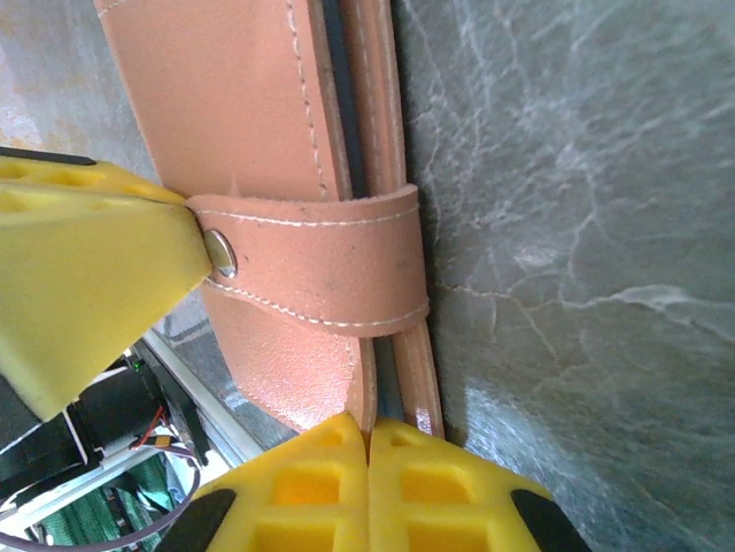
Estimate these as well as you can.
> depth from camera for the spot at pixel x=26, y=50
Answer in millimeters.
Depth: 347 mm.
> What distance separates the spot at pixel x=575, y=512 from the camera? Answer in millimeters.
Estimated at 71 mm.
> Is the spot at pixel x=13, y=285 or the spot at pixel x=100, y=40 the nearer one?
The spot at pixel x=13, y=285 sits closer.
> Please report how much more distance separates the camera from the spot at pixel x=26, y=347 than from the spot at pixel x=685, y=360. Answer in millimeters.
Around 20 mm deeper.
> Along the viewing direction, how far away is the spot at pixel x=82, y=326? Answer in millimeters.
75 mm.
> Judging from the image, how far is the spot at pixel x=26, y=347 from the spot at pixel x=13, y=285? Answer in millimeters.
10 mm or so.
